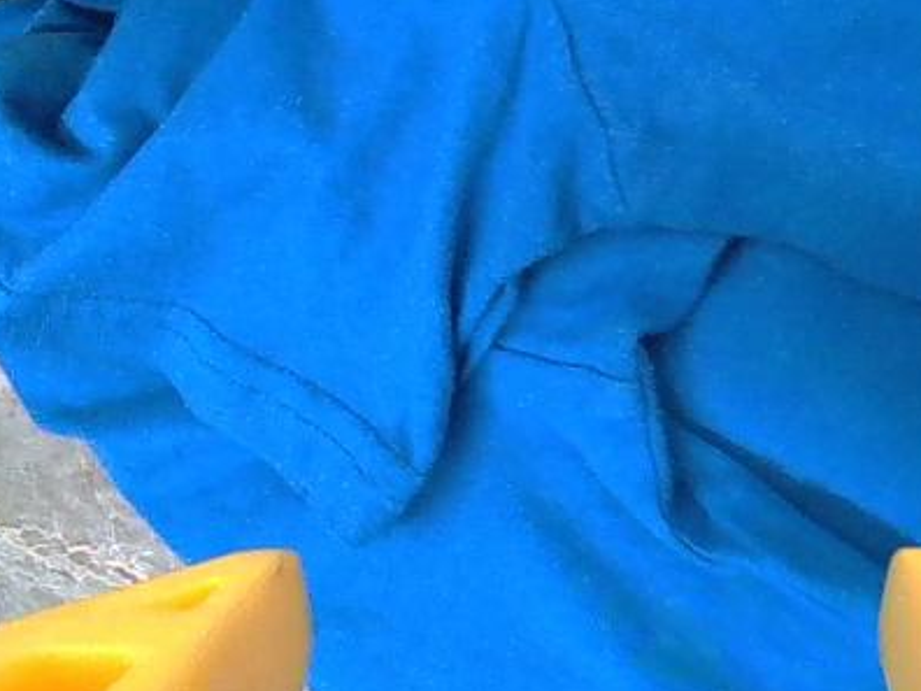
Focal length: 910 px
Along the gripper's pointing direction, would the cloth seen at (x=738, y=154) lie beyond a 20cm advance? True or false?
False.
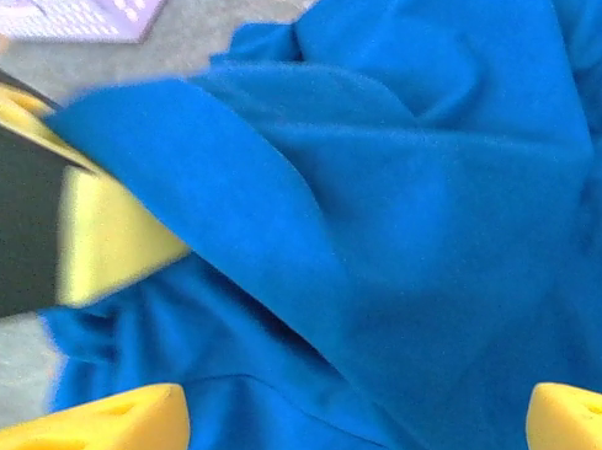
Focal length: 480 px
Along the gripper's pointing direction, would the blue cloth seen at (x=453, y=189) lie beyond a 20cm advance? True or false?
False.
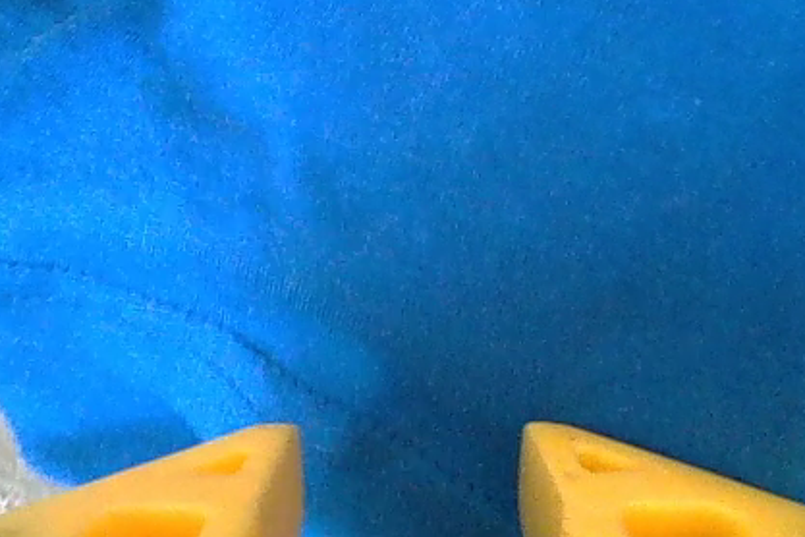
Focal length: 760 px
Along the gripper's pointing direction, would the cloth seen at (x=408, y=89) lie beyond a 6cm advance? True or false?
False.
